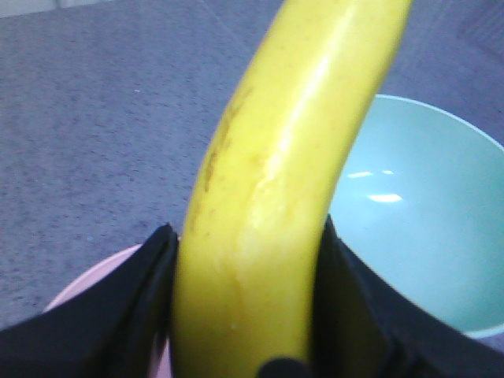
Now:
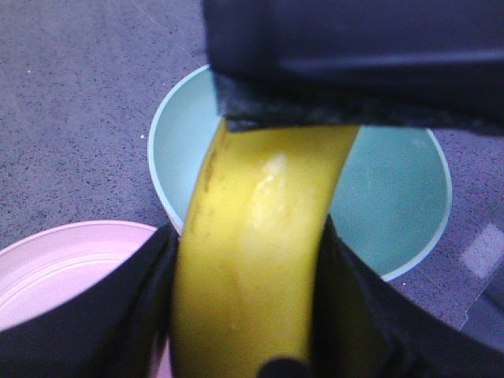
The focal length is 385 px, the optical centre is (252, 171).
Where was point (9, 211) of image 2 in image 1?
[115, 218]
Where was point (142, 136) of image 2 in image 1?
hidden
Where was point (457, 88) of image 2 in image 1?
out of view
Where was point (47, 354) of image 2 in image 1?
on the gripper
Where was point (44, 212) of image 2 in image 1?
[146, 222]
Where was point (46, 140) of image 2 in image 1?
[148, 155]
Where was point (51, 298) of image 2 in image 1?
hidden
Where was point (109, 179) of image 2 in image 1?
hidden
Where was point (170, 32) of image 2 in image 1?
hidden
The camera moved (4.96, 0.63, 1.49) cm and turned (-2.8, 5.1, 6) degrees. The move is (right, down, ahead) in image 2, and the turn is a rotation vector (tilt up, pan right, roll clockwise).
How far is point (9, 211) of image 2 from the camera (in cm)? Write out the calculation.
Match in image 1: (115, 218)
Lens distortion: small
With the camera's turn undone = (115, 218) rotated by (2.8, -5.1, -6) degrees = (81, 217)
Parallax in x = 81 - 9 = 72 px
Pixels from centre = 81 - 252 = -171 px
Depth = (focal length * move right - pixels from centre * move ahead) / parallax = (385 * 4.96 - (-171) * 1.49) / 72 = (1909.6 - (-254.79)) / 72 = 2164.39 / 72 = 30.1 cm
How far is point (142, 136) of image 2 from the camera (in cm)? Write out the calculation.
Match in image 1: hidden, so can't triangulate
Depth ≈ 37.0 cm
